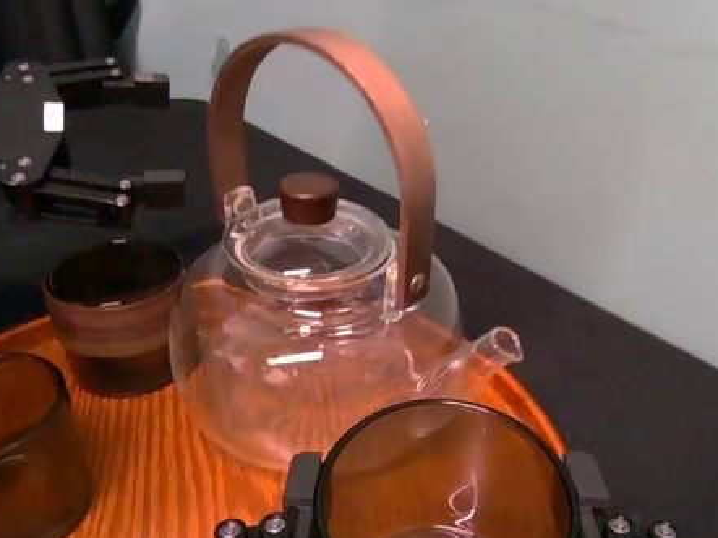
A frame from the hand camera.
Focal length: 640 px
Q1. How far is point column 406, row 399 from me, looking through this camera (centimeters)? No need to be exact.
A1. Roughly 28 cm.

Q2. How far away from the viewer does point column 561, row 320 sit (centimeters)? No need to be exact.
A2. The camera is 42 cm from point column 561, row 320.

Q3. What's the distance between point column 209, row 506 and point column 409, row 491 (centimeters)? No need to be exact.
A3. The distance is about 13 cm.

Q4. what is distance between point column 99, row 235 and point column 406, row 399
Answer in centimeters. No need to be exact.
A4. Just about 33 cm.

